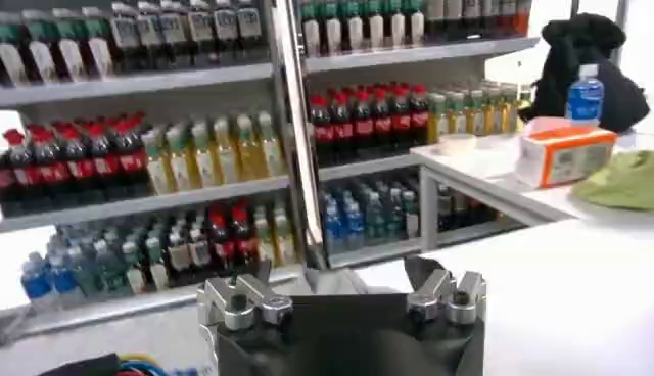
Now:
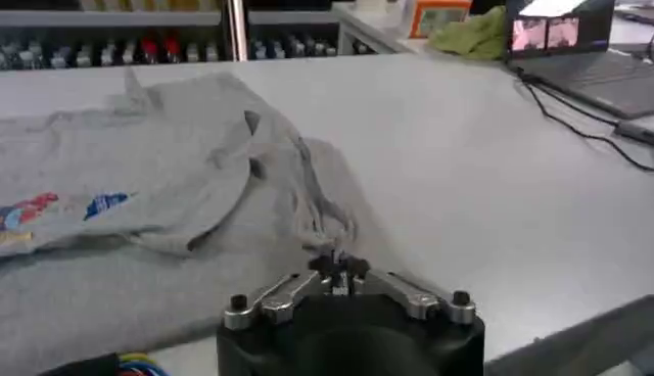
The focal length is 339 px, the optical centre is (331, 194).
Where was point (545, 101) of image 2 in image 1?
out of view
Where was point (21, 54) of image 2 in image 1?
[96, 244]
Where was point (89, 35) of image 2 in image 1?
[161, 212]
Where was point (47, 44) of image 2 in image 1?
[123, 226]
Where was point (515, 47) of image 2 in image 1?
out of view
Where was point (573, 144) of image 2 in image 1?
out of view
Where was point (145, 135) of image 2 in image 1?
out of view
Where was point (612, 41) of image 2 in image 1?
out of view
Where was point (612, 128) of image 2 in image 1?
out of view
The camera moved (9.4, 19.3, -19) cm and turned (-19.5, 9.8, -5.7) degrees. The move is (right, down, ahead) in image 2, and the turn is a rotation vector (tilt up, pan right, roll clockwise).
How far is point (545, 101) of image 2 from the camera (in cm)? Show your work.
Same point in image 1: out of view, so can't triangulate
Estimated depth ≈ 56.7 cm
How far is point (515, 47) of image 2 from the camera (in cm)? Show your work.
Same point in image 1: out of view, so can't triangulate
Estimated depth ≈ 68.9 cm
